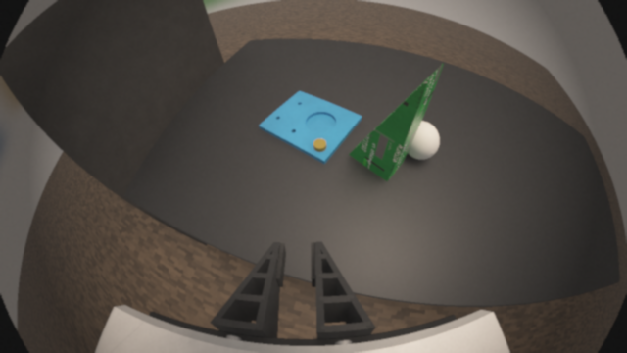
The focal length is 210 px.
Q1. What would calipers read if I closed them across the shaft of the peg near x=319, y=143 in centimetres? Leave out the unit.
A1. 2

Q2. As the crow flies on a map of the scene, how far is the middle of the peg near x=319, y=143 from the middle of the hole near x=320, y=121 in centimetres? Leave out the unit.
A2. 6

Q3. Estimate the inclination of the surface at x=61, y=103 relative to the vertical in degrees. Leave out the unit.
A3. 0

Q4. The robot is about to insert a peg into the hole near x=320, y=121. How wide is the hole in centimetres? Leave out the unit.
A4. 5

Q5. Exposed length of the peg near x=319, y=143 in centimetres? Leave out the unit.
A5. 1

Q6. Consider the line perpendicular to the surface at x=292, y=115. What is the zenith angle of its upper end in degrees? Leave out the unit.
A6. 0

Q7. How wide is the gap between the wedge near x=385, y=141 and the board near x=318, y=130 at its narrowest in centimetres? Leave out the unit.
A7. 2

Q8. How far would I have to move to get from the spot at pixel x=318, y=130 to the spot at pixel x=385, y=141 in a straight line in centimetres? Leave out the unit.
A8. 14

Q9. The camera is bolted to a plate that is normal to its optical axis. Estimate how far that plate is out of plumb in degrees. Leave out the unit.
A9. 59

